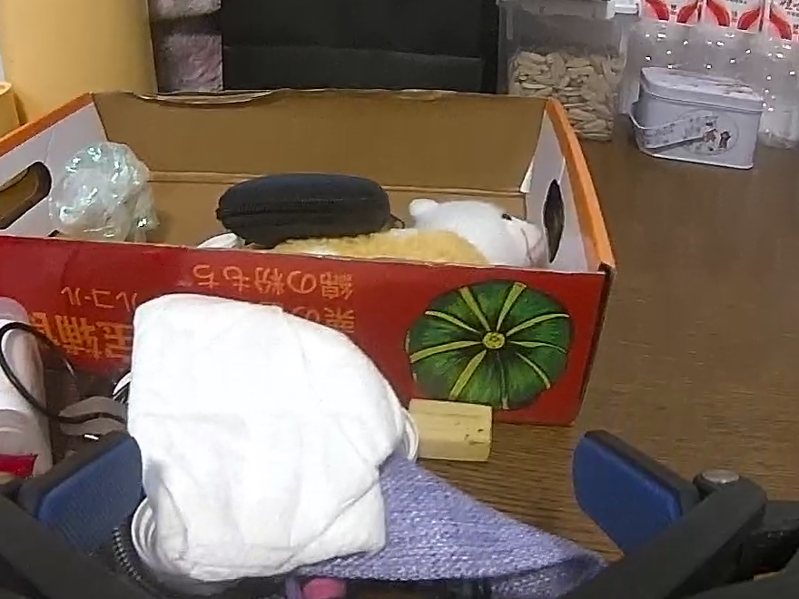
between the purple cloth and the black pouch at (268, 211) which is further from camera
black pouch

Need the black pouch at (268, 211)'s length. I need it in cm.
7.1

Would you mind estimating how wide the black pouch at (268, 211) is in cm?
2.7

